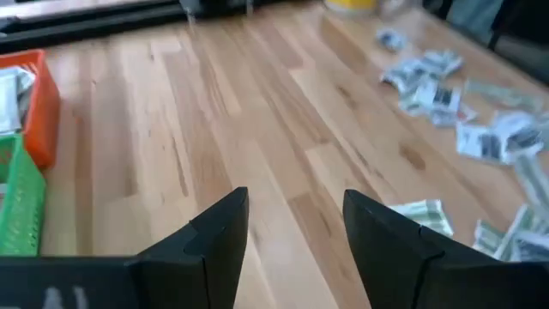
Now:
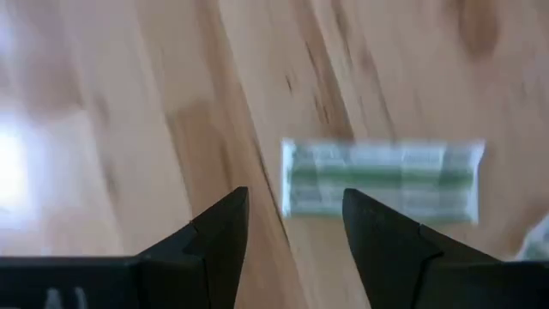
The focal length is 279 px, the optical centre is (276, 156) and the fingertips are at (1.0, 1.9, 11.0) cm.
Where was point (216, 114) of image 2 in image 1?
[315, 198]
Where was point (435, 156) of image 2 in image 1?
[422, 205]
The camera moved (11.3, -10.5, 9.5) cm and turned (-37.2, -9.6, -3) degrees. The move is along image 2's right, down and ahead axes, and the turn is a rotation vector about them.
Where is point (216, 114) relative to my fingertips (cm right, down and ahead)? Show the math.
In image 1: (315, 198)
Lens distortion: small
With the camera's turn undone = (315, 198) rotated by (37.2, 9.6, 3) degrees = (377, 5)
Shift in x = 377 - 216 = 161 px
Pixels from centre = 377 - 276 = 101 px
Depth = (focal length × move right - pixels from centre × move ahead) / shift = (279 × 11.3 - 101 × 9.5) / 161 = (3152.7 - 959.5) / 161 = 2193.2 / 161 = 13.6 cm
Right of the camera = (x - centre x) × depth / focal length = (216 - 276) × 13.6 / 279 = -2.9 cm
Down from the camera = (y - centre y) × depth / focal length = (114 - 156) × 13.6 / 279 = -2.0 cm
Offset = (right, down, depth) - fingertips = (-2.9, -2.0, 13.6) - (1.0, 1.9, 11.0) = (-3.9, -3.9, 2.6) cm
Would closing now pinch that exact spot? no
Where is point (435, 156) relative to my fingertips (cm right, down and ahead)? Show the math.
In image 1: (422, 205)
Lens distortion: small
With the camera's turn undone = (422, 205) rotated by (37.2, 9.6, 3) degrees = (511, 18)
Shift in y = 18 - 156 = -138 px
Pixels from centre = 18 - 156 = -138 px
Depth = (focal length × move down - pixels from centre × move ahead) / shift = (279 × (-10.5) - (-138) × 9.5) / (-138) = (-2929.5 - (-1311)) / (-138) = -1618.5 / (-138) = 11.7 cm
Right of the camera = (x - centre x) × depth / focal length = (435 - 276) × 11.7 / 279 = 6.7 cm
Down from the camera = (y - centre y) × depth / focal length = (156 - 156) × 11.7 / 279 = 0.0 cm
Offset = (right, down, depth) - fingertips = (6.7, 0.0, 11.7) - (1.0, 1.9, 11.0) = (5.7, -1.9, 0.7) cm
Would closing now pinch that exact spot? no
